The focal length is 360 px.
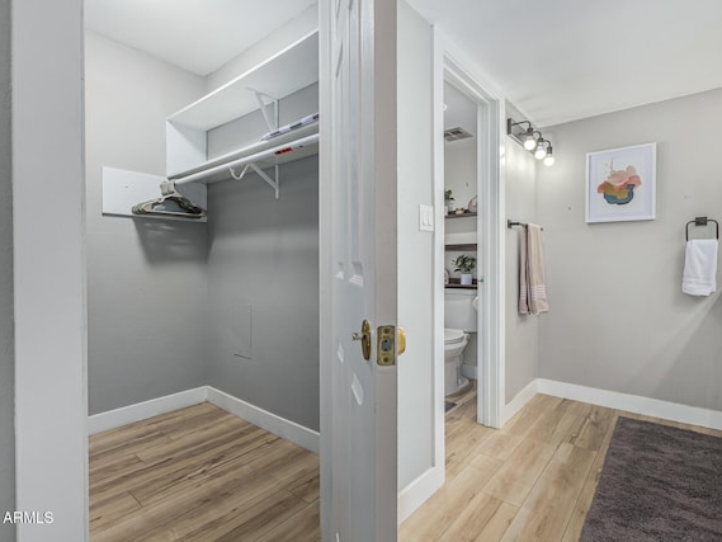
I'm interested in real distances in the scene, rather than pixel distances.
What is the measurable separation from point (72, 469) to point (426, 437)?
152 centimetres

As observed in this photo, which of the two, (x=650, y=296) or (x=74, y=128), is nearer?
(x=74, y=128)

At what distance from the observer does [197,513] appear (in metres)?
1.57

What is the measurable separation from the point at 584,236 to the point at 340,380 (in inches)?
103

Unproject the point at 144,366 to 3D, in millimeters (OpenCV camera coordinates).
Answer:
(-1439, 633, 2429)

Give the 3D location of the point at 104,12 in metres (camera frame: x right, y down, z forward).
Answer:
(-1.41, -1.42, 2.02)

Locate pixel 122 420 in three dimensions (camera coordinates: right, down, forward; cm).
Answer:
(-152, 96, 233)

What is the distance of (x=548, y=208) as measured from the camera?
9.77 ft

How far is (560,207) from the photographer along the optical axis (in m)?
2.92

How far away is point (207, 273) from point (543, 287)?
2.57 m

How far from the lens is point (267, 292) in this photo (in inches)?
91.5

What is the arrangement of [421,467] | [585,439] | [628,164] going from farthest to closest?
1. [628,164]
2. [585,439]
3. [421,467]

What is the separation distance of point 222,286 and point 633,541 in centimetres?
260

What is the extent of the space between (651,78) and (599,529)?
256 cm

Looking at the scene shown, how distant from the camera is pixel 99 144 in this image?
2.25 m

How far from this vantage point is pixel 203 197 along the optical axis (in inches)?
108

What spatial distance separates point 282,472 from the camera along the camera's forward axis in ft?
6.08

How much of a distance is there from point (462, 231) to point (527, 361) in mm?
1301

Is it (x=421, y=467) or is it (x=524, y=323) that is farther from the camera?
(x=524, y=323)

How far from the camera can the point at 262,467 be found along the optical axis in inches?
74.9

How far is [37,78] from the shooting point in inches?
19.5

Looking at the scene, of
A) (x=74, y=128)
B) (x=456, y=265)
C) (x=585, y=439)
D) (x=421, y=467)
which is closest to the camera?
(x=74, y=128)

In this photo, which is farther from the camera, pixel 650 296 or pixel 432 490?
pixel 650 296
